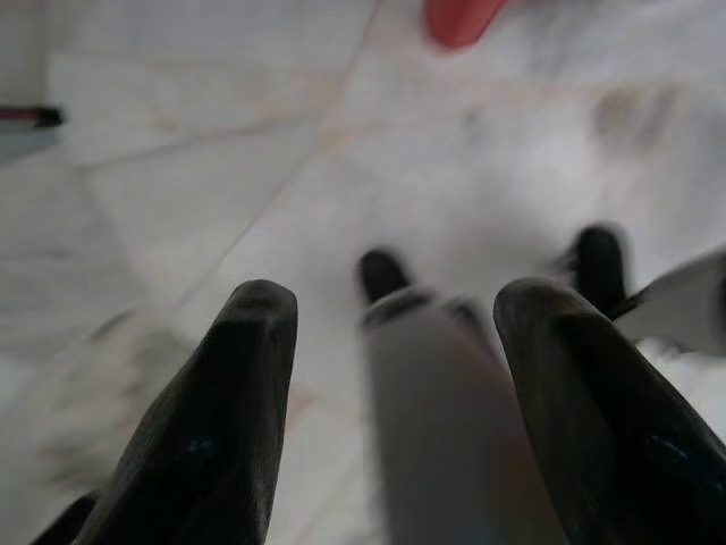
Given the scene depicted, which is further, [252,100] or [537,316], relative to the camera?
[252,100]

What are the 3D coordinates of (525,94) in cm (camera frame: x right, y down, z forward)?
(20.5, -22.9, 60.8)

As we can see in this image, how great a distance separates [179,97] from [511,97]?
43.8 cm

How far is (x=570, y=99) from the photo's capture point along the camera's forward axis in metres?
0.608

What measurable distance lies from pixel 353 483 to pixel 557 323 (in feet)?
2.171

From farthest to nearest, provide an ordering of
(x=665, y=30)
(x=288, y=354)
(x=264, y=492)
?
(x=665, y=30) → (x=288, y=354) → (x=264, y=492)

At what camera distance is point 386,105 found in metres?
0.610

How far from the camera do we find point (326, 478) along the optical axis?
0.666 meters

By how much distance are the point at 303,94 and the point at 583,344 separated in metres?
0.602

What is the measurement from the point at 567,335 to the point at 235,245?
59.9 centimetres

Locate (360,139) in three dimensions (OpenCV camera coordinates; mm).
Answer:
(-12, -173, 615)

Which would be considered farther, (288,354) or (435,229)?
(435,229)

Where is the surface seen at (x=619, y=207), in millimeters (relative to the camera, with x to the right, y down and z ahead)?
(337, -84, 623)

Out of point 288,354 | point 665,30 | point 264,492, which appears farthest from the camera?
point 665,30

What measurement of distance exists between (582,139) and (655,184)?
0.116 meters

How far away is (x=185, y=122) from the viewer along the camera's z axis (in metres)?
0.616

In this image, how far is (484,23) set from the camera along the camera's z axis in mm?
539

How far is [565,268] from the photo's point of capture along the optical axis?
627 millimetres

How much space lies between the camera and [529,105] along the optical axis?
609mm

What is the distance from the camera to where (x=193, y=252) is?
63.3cm

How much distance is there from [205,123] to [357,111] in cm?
20.3

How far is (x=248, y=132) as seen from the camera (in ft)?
2.018

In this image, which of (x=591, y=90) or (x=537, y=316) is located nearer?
(x=537, y=316)
